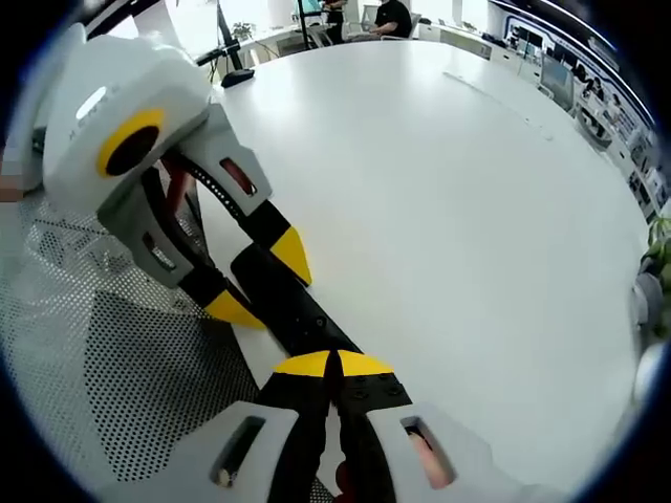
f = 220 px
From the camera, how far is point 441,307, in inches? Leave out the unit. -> 6.1
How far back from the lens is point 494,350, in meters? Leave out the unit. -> 0.133
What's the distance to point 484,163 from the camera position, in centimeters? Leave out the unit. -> 21.9
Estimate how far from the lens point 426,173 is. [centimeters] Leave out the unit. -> 21.8
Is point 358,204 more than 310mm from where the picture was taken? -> no
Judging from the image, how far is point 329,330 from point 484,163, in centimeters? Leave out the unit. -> 26.8
